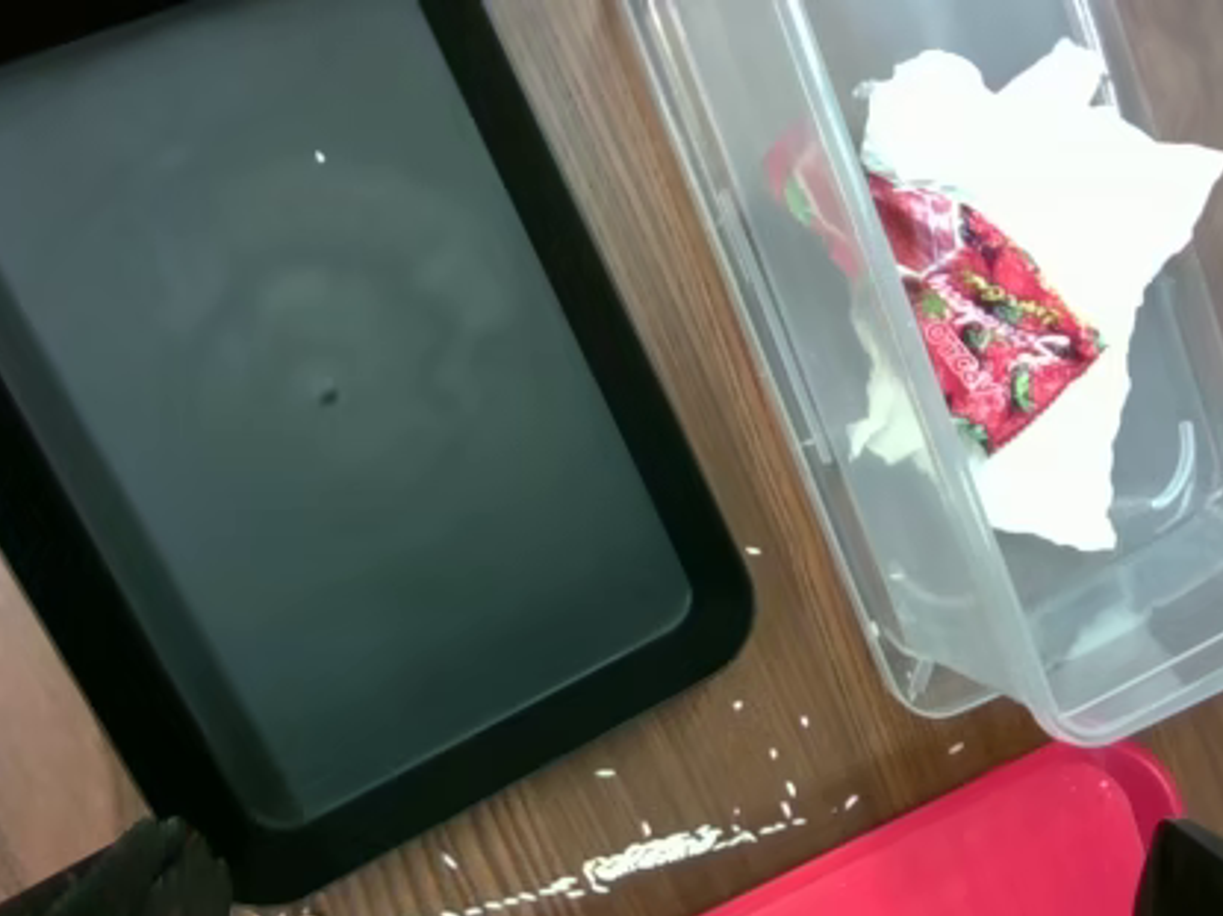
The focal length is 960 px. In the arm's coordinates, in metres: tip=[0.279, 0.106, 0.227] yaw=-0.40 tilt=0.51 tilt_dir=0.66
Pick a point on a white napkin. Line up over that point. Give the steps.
White napkin: at (1029, 151)
Where the gripper would land: (490, 620)
Offset right in the picture: about 0.181 m
Offset up in the picture: about 0.165 m
Picture right, in the arm's axes = (cos(yaw), sin(yaw)) = (cos(-0.40), sin(-0.40)) = (0.921, -0.389)
Picture up, in the arm's axes = (-sin(yaw), cos(yaw)) = (0.389, 0.921)
Move = offset right * picture right + offset up * picture up = 0.181 * (0.921, -0.389) + 0.165 * (0.389, 0.921) = (0.231, 0.082) m
New position = tip + move = (0.279, 0.106) + (0.231, 0.082) = (0.510, 0.188) m
Length of the move = sqrt(0.231^2 + 0.082^2) = 0.245 m
Lined up before moving (within 0.02 m)? 0.245 >= 0.02, so no
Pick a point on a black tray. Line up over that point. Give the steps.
Black tray: at (263, 351)
Where the gripper would land: (490, 620)
Offset right in the picture: about -0.073 m
Offset up in the picture: about 0.088 m
Picture right, in the arm's axes = (cos(yaw), sin(yaw)) = (cos(-0.40), sin(-0.40)) = (0.921, -0.389)
Picture up, in the arm's axes = (-sin(yaw), cos(yaw)) = (0.389, 0.921)
Move = offset right * picture right + offset up * picture up = -0.073 * (0.921, -0.389) + 0.088 * (0.389, 0.921) = (-0.033, 0.109) m
New position = tip + move = (0.279, 0.106) + (-0.033, 0.109) = (0.246, 0.215) m
Length of the move = sqrt((-0.033)^2 + 0.109^2) = 0.114 m
Lined up before moving (within 0.02 m)? 0.114 >= 0.02, so no
